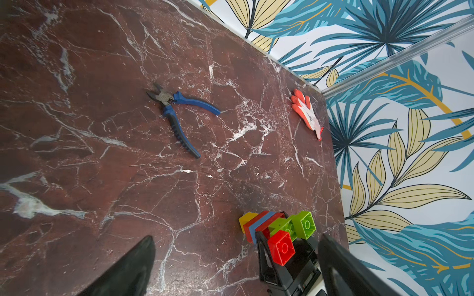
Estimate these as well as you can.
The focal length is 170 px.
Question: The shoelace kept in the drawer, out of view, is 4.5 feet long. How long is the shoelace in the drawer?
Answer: The shoelace is 4.5 feet long.

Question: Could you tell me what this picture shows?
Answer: A pair of blue-handled pliers, some colorful toy blocks and a red-and-white object sit on a veined reddish-brown surface beside a leaf-patterned backdrop, with dark gripper fingers at the bottom edge.

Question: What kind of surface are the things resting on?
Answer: They are on a reddish-brown, marble-look surface with white veins.

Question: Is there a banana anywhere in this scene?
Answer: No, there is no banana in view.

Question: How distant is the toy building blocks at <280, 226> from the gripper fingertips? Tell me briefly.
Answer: 22.8 centimeters, roughly.

